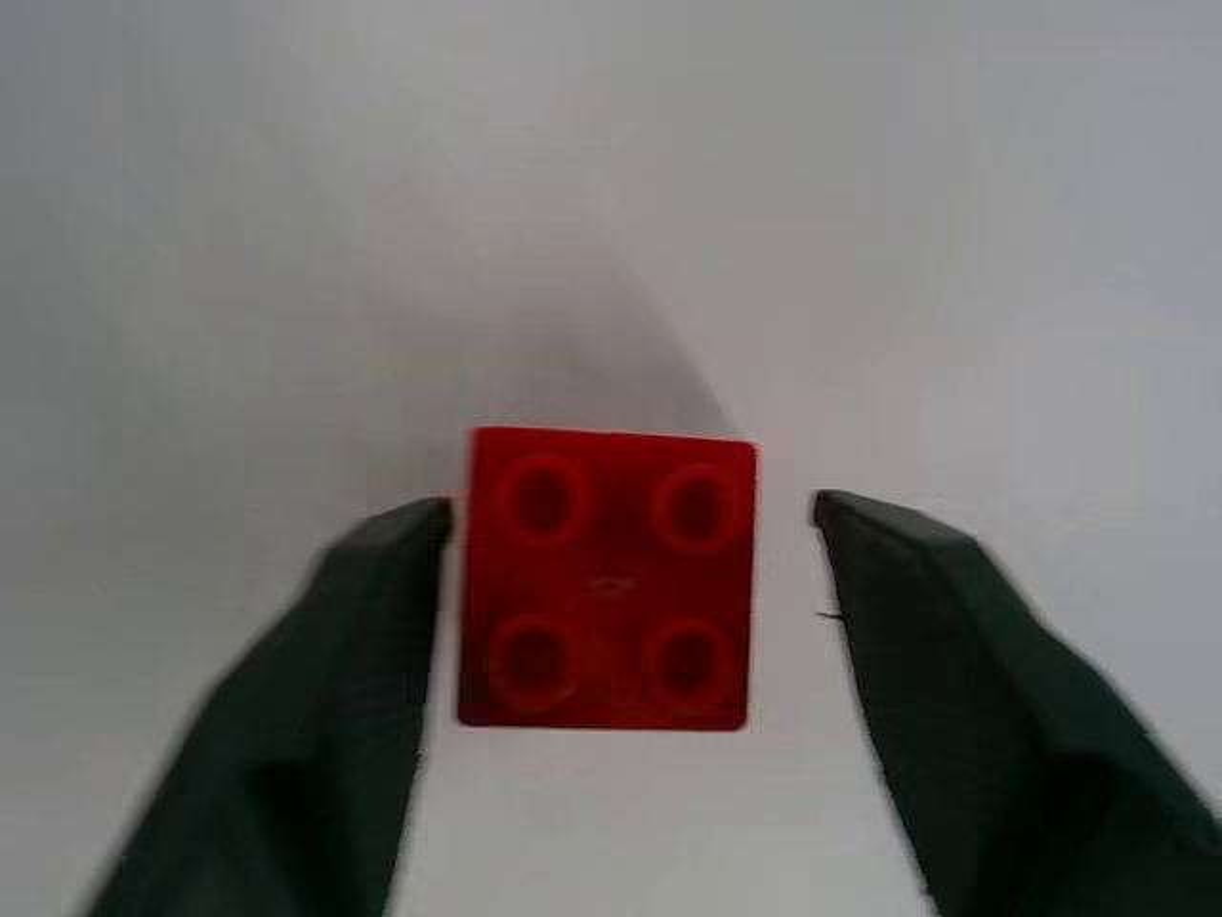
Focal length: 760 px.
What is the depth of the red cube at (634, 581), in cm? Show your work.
Actual size ≈ 3.4 cm
Opposite edges: (463, 575), (751, 586)
Size in the image = √((751 - 463)² + (586 - 575)²) = 288 px
Distance = focal length · actual size / size in the image = 760 · 3.4 / 288 = 9.0 cm
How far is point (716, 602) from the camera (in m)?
0.090
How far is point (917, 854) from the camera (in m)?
0.073
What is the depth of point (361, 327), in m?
0.120
